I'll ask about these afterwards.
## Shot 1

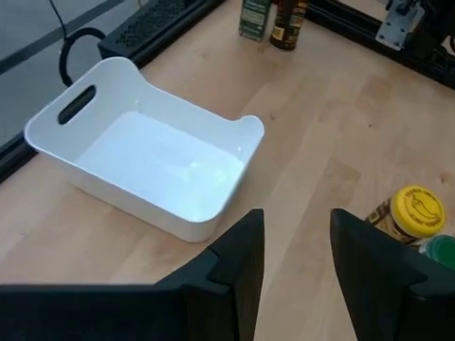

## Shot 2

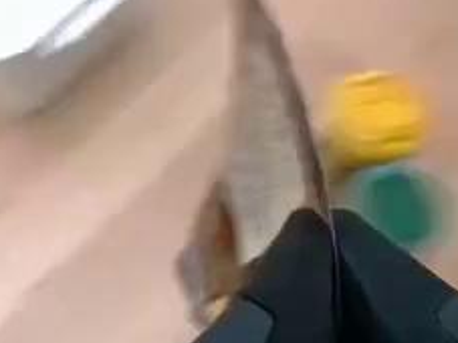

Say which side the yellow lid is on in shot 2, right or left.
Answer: Right.
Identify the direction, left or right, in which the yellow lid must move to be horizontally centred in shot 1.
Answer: Left.
